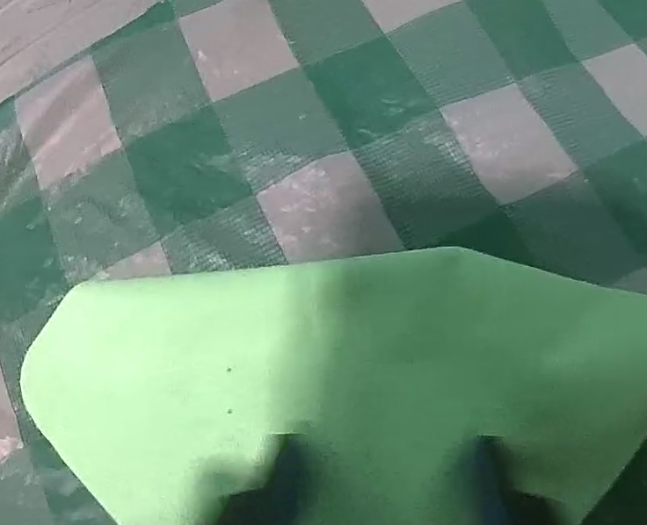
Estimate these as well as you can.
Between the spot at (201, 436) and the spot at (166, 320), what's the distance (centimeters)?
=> The actual distance between the spot at (201, 436) and the spot at (166, 320) is close to 3.2 cm.
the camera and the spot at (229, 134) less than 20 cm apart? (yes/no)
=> yes
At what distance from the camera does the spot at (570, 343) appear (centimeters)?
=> The estimated depth of the spot at (570, 343) from the camera is 12.2 cm.
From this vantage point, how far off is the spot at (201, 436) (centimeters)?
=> The range from the camera to the spot at (201, 436) is 12.6 cm.
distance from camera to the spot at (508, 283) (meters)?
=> The distance from the camera to the spot at (508, 283) is 0.132 m.
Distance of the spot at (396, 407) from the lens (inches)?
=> From where the picture was taken, the spot at (396, 407) is about 4.9 in away.
